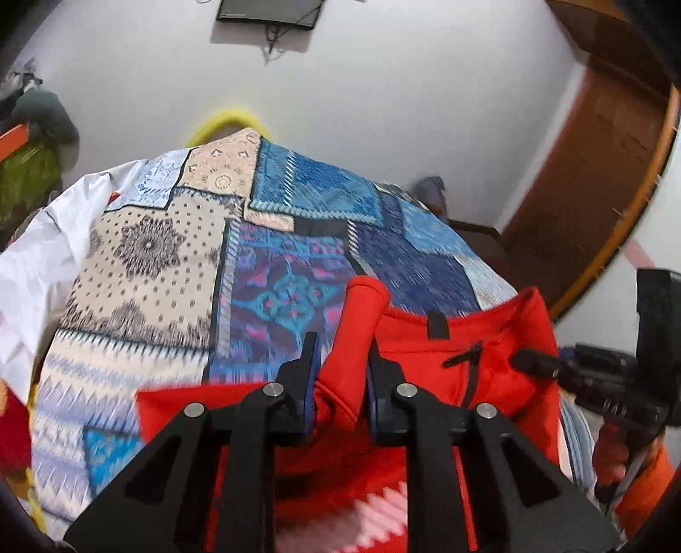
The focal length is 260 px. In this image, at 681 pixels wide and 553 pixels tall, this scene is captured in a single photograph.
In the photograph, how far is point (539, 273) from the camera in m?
1.56

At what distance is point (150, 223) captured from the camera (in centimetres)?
30.2

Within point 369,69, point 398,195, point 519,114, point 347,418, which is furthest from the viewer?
point 519,114

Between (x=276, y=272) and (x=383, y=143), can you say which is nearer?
(x=276, y=272)

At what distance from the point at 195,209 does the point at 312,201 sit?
0.682ft

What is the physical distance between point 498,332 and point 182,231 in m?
0.40

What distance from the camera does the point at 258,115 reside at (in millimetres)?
979

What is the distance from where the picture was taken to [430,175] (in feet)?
4.83

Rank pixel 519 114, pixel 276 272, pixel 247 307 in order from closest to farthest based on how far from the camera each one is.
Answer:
1. pixel 247 307
2. pixel 276 272
3. pixel 519 114

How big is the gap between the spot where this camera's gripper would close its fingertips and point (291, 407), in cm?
6.0

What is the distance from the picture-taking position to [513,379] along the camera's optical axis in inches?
6.02

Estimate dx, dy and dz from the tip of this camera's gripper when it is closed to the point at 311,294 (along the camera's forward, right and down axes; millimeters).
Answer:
(209, -38, -8)

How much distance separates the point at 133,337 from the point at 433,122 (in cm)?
152.1

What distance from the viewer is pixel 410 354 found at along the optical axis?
0.16 meters

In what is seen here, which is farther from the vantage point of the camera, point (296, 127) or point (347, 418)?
point (296, 127)

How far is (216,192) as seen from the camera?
1.257 feet

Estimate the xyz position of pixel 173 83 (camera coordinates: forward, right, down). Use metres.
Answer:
(0.711, -0.718, -0.812)

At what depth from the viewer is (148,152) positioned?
895mm

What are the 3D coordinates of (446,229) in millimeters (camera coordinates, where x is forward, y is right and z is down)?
(579, 250, -107)

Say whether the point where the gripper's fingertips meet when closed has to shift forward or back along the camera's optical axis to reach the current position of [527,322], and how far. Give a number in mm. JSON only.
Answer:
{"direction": "forward", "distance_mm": 40}

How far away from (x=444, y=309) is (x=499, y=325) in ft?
0.56

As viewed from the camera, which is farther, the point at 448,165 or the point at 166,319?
the point at 448,165

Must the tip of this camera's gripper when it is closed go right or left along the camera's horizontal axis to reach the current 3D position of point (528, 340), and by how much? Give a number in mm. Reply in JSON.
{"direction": "right", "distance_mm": 149}

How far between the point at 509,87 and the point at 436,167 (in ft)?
2.57

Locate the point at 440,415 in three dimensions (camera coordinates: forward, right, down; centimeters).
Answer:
(6.4, 2.9, 4.1)

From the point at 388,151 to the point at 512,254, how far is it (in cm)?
137.6

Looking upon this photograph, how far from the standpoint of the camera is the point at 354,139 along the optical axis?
3.927ft
